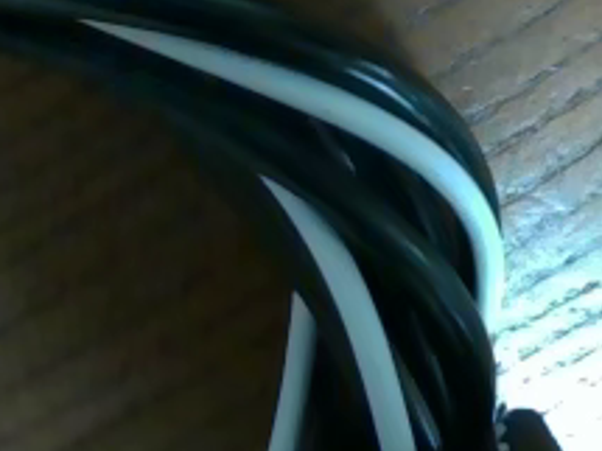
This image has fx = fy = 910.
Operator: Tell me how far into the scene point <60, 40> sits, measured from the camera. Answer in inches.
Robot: 3.2 in
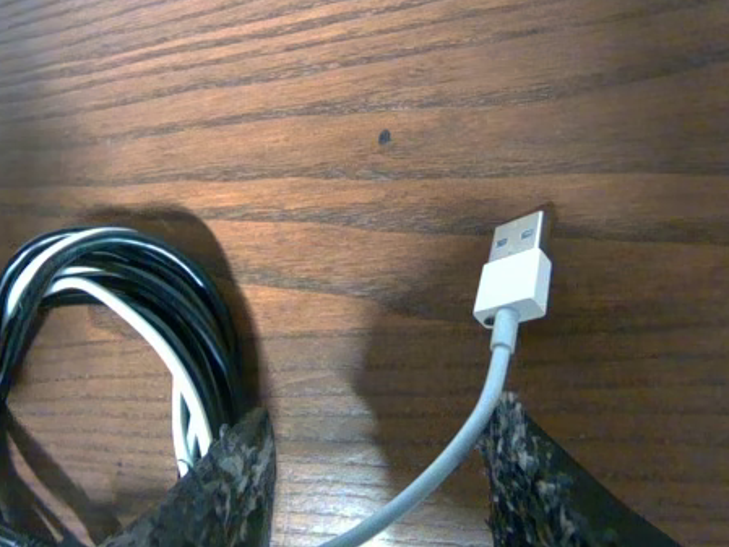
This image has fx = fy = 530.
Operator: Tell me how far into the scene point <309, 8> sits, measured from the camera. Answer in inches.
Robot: 5.9 in
